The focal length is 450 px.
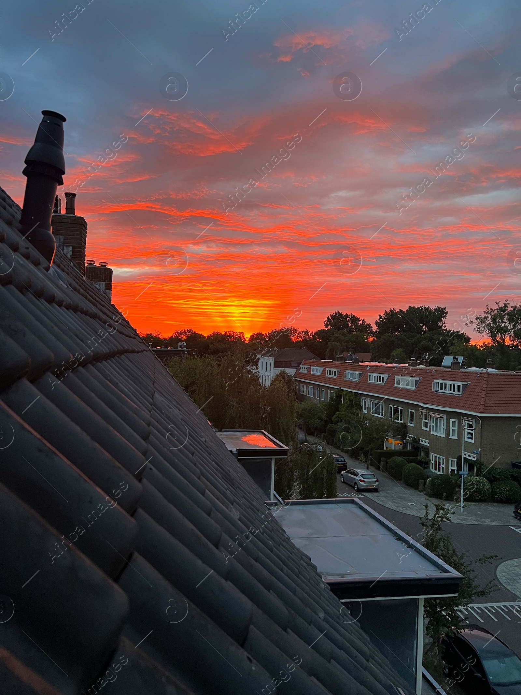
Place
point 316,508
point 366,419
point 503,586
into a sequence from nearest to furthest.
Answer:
point 316,508, point 503,586, point 366,419

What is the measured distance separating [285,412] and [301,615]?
716 inches

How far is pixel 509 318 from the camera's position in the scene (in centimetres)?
6538

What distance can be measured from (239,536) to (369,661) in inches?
32.5

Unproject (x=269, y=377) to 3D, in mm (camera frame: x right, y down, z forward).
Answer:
(1372, 4641, 68500)

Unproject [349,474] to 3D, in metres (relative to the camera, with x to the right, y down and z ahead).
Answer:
(5.96, 8.48, 29.92)

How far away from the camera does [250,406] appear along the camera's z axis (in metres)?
19.7

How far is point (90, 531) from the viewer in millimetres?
938

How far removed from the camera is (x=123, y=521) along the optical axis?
1.02 m

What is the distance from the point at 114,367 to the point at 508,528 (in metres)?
25.9

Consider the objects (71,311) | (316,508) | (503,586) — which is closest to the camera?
(71,311)

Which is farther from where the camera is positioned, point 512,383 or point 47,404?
point 512,383

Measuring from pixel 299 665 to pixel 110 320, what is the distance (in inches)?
188

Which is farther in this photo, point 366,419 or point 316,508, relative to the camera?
point 366,419

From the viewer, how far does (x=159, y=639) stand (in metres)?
0.96

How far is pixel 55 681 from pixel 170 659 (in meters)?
0.36

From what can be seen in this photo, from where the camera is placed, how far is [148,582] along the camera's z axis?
1.01 m

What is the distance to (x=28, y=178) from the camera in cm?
301

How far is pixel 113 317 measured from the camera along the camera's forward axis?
6.39 metres

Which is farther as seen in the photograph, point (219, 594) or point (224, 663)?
point (219, 594)

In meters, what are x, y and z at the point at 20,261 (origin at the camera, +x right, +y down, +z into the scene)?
(-1.26, -0.45, 2.34)

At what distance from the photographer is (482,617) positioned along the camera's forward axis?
14.6 metres

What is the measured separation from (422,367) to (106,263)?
99.7 ft
